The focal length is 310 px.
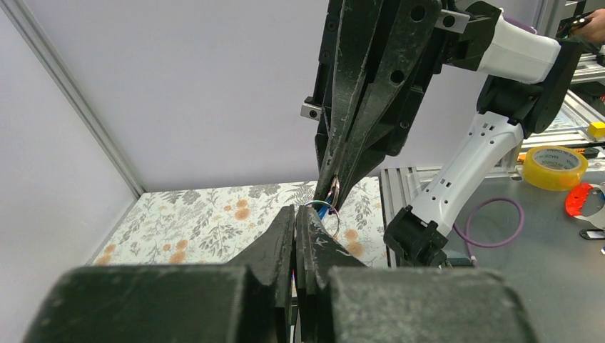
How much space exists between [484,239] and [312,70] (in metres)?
0.488

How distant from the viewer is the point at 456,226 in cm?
61.3

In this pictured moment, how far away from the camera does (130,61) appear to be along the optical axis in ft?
2.273

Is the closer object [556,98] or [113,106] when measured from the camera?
[556,98]

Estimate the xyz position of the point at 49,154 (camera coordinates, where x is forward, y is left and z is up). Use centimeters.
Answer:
(69.4, 58.3, 4.6)

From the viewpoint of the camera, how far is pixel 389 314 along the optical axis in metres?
0.030

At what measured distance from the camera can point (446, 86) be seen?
660 mm

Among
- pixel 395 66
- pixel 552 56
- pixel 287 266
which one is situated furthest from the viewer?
pixel 552 56

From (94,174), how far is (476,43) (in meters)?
0.895

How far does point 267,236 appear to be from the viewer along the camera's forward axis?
10.1 cm

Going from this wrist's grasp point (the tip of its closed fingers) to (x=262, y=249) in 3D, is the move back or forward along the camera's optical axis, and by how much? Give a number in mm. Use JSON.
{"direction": "back", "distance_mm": 60}

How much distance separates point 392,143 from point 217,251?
0.585m

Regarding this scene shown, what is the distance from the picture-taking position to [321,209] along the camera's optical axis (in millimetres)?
160

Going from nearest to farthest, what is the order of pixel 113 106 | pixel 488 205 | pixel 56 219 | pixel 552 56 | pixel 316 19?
pixel 552 56
pixel 316 19
pixel 488 205
pixel 56 219
pixel 113 106

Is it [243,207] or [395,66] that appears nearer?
[395,66]

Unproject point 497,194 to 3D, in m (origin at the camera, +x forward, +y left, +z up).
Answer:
(0.671, -0.428, -0.042)

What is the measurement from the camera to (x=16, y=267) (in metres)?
0.613

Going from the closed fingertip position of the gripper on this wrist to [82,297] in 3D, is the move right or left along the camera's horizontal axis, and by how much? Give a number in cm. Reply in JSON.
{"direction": "left", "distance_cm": 2.1}

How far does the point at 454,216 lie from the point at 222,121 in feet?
1.856

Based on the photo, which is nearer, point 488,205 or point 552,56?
point 552,56

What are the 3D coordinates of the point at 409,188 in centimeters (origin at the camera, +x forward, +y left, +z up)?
(73.9, -25.6, -3.2)

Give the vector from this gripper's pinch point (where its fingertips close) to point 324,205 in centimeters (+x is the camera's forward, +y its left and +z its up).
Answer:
(1.2, -1.3, 0.3)

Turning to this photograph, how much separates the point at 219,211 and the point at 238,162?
0.141 meters

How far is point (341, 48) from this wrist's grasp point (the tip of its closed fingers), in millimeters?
93

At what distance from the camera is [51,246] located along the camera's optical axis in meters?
0.683

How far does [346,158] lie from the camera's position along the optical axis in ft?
0.538

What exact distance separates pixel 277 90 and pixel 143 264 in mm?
509
